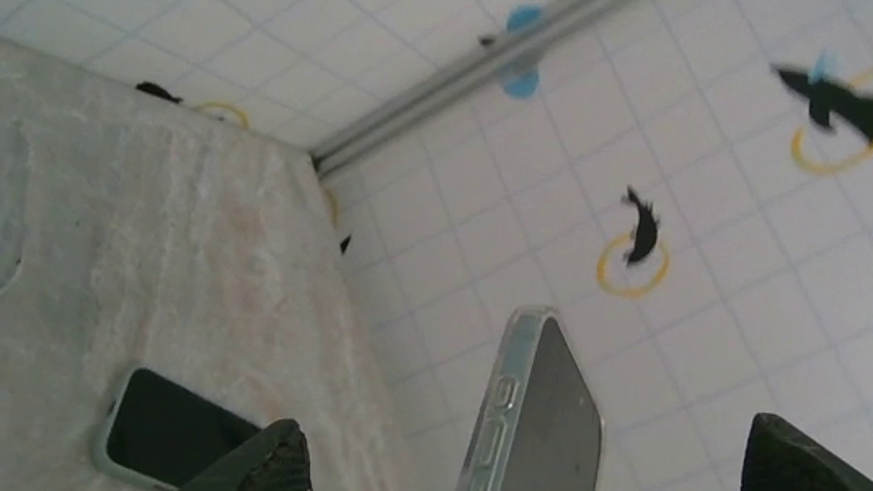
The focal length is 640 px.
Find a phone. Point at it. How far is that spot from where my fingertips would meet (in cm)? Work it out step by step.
Where the fingertips would meet: at (526, 451), depth ~ 9.6 cm
Phone: at (162, 436), depth ~ 41.8 cm
Forward = object depth - fingertip depth = 41.8 - 9.6 = 32.2 cm
Right of the fingertips ~ -23.5 cm
Down from the fingertips ~ 10.2 cm
Distance = sqrt(forward**2 + right**2 + down**2) = sqrt(32.2**2 + (-23.5)**2 + 10.2**2) = 41.1 cm
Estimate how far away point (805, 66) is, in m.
0.661
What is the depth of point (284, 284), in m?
0.622
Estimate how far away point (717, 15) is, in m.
0.697
